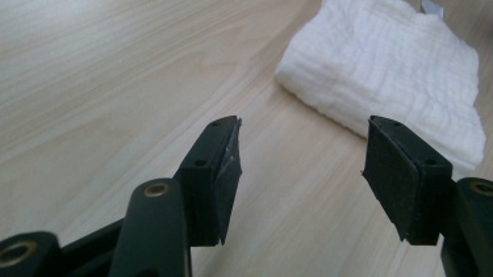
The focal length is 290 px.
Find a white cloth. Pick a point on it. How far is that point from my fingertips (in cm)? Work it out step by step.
Where the fingertips would meet: at (302, 135), depth: about 11.2 cm
White cloth: at (377, 61), depth: about 19.0 cm
Forward = object depth - fingertip depth = 19.0 - 11.2 = 7.8 cm
Right of the fingertips: about 5.9 cm
Down from the fingertips: about -4.6 cm
Distance = sqrt(forward^2 + right^2 + down^2) = sqrt(7.8^2 + 5.9^2 + (-4.6)^2) = 10.8 cm
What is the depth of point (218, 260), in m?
0.14
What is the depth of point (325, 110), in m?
0.19
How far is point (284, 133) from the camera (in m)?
0.18
